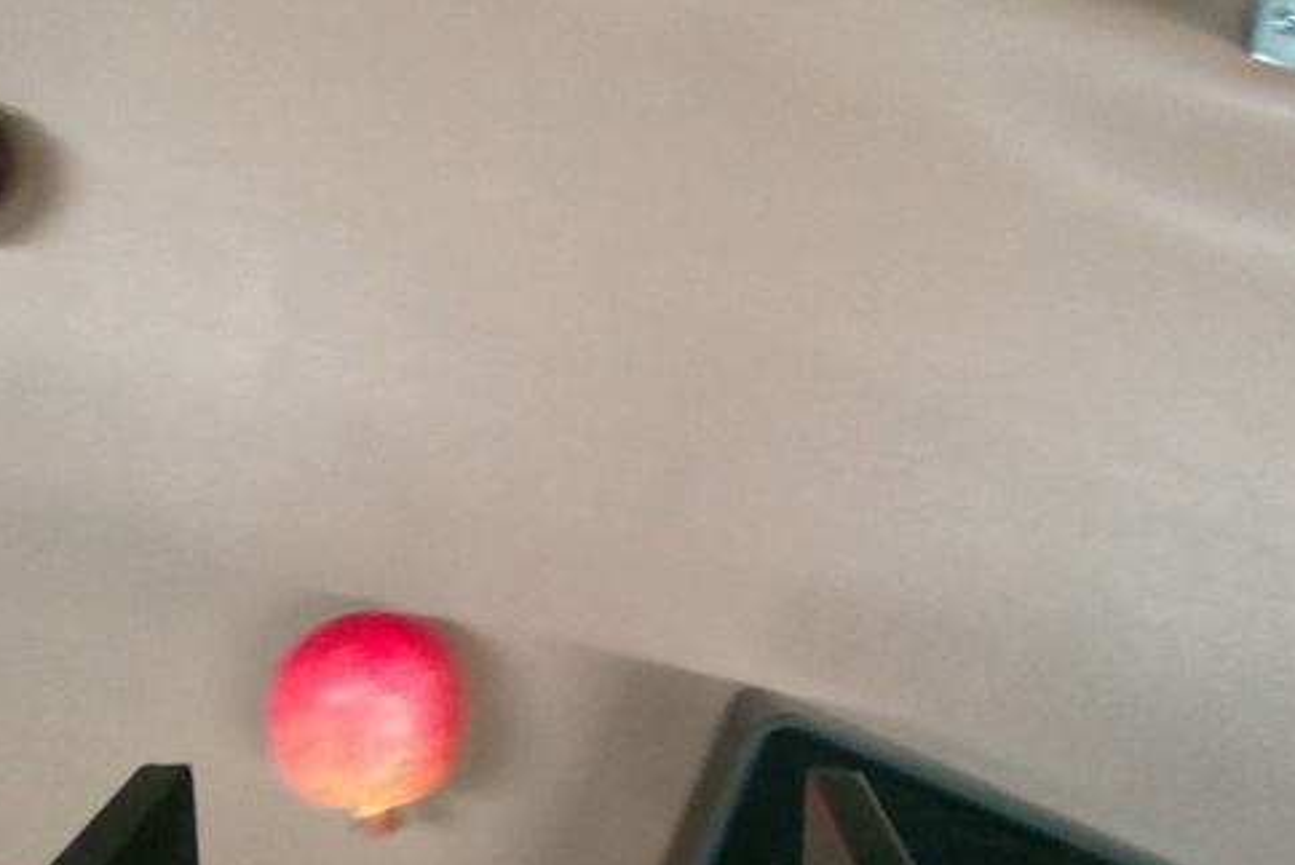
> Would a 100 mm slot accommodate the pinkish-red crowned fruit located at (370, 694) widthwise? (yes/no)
Yes
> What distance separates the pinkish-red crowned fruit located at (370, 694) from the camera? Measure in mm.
383 mm
